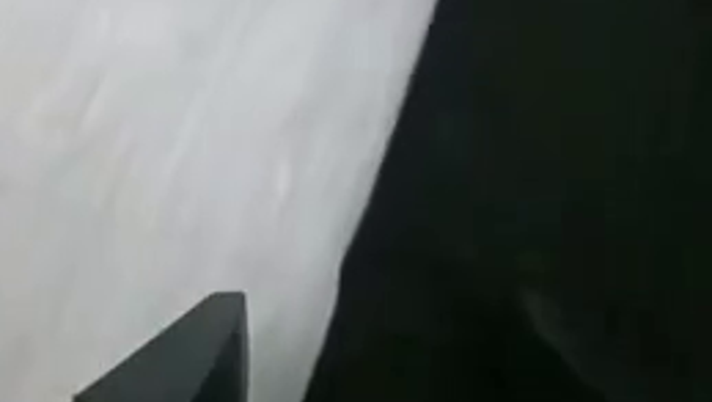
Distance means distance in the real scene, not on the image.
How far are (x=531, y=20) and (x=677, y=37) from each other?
0.066 ft

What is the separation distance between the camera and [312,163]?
0.125 m

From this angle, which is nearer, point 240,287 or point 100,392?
point 100,392

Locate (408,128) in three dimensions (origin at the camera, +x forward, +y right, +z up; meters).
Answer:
(0.124, 0.007, 0.010)

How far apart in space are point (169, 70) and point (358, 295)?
1.79 inches

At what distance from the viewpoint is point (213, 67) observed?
131mm

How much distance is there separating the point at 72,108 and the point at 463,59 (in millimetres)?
58

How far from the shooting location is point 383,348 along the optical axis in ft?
0.374

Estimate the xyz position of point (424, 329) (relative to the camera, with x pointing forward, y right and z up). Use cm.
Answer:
(11.5, 0.8, -1.6)

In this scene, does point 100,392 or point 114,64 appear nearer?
point 100,392

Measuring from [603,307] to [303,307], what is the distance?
38 mm

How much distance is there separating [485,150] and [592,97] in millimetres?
17

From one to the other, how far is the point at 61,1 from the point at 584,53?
80 millimetres

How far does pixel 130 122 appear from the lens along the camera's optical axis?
0.130m

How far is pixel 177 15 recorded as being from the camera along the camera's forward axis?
134 millimetres

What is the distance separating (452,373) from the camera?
0.113 meters

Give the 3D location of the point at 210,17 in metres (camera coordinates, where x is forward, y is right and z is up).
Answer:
(0.134, -0.023, 0.028)

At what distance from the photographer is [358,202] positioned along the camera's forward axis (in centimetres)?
12.3

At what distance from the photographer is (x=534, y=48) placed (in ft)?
0.416

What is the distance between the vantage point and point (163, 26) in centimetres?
13.4

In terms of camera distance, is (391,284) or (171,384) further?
(391,284)
